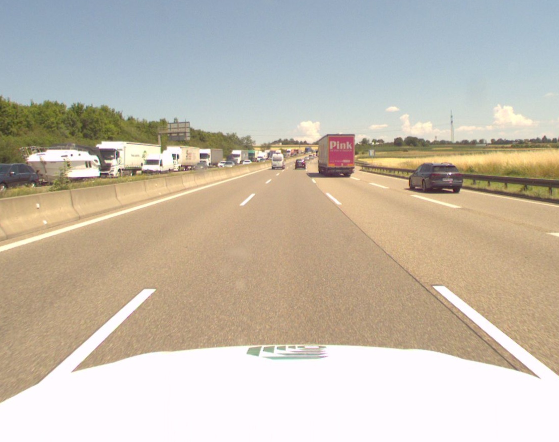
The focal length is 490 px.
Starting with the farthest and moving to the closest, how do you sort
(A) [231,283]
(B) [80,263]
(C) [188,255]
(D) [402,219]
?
(D) [402,219], (C) [188,255], (B) [80,263], (A) [231,283]

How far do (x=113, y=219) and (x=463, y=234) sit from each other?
9072 millimetres

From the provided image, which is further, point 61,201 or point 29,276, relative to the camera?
point 61,201

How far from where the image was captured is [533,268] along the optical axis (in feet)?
23.2

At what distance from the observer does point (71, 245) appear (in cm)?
935

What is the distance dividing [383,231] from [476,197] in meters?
11.0

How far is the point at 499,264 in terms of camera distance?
288 inches

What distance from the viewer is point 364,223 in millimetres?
12172

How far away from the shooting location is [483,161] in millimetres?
33286

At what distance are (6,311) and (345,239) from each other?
6.15m

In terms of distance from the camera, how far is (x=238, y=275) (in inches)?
266

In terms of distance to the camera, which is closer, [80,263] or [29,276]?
[29,276]

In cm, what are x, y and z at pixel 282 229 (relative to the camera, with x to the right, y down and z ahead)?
(7, 15, 1129)

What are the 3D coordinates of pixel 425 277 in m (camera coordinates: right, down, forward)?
(1.92, 0.71, 6.56)

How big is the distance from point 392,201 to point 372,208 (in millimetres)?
3028

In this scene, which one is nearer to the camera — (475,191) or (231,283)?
(231,283)

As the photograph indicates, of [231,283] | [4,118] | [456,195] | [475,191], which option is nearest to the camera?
[231,283]

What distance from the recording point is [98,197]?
15.5 meters

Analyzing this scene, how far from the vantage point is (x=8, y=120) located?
68474 mm

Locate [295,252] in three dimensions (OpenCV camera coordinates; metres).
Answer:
(0.28, 0.49, 8.43)

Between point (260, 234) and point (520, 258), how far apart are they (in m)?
4.94

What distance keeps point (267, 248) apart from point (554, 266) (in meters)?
4.47

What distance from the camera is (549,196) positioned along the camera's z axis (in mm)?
18458
